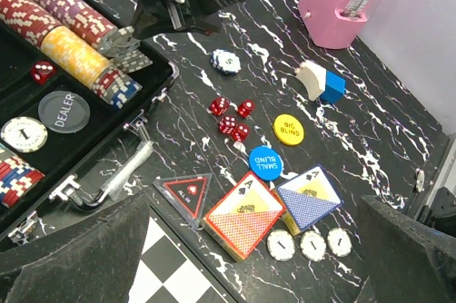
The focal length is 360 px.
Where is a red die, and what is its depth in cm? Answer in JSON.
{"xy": [42, 70], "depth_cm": 37.2}
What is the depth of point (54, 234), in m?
0.098
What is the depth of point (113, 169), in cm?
39.1
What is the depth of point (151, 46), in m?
0.438
